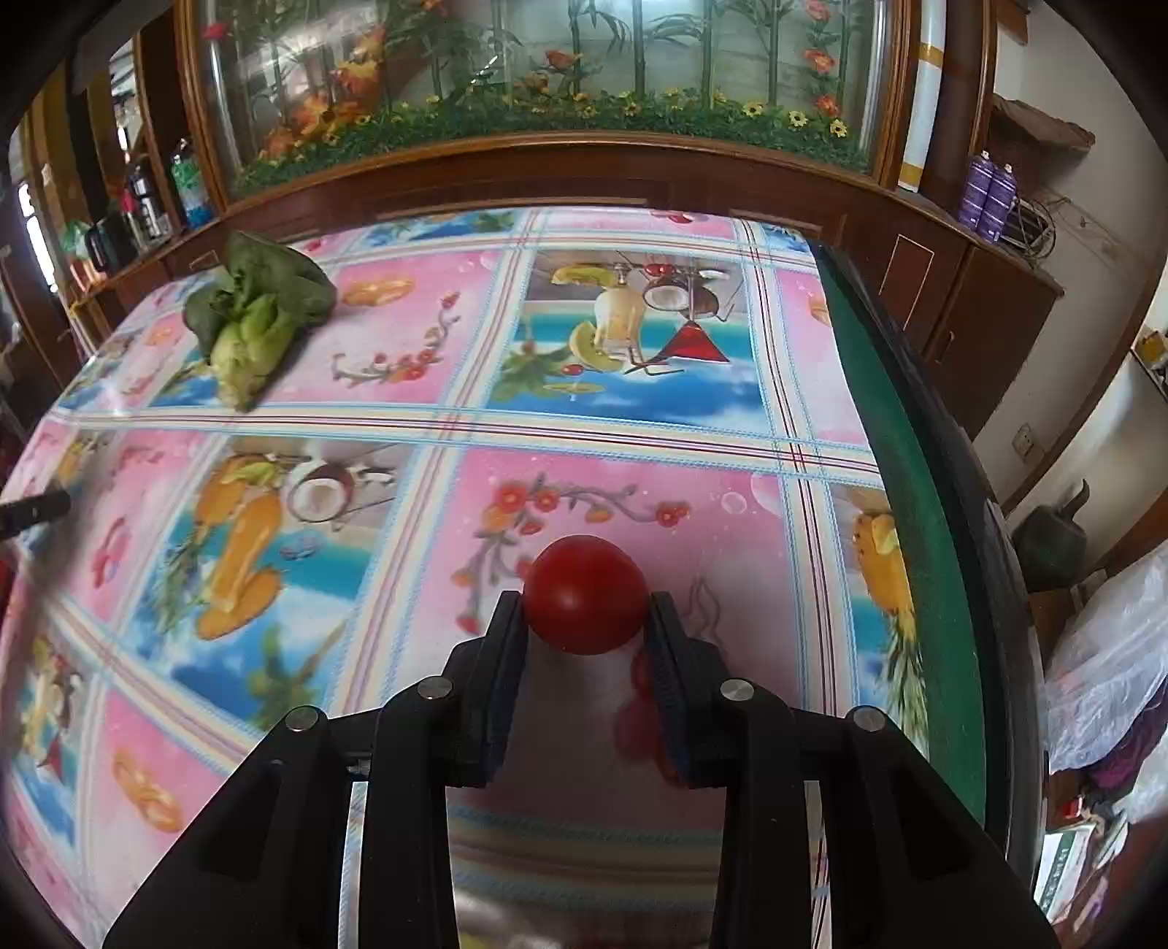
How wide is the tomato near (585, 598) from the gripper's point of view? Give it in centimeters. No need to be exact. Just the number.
3
